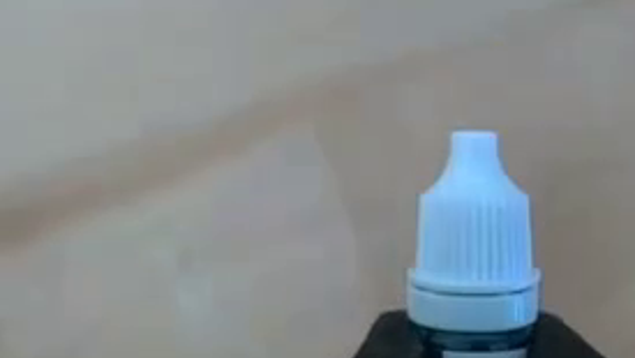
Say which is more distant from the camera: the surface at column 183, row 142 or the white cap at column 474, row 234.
The surface at column 183, row 142.
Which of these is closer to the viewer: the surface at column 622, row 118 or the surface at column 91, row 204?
The surface at column 622, row 118.
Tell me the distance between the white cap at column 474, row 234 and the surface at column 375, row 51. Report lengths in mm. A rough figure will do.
54 millimeters.
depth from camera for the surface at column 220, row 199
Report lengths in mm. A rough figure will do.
146 millimeters.
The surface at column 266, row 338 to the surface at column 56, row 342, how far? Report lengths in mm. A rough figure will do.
45 millimeters.
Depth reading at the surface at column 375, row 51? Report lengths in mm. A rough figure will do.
137 millimeters.
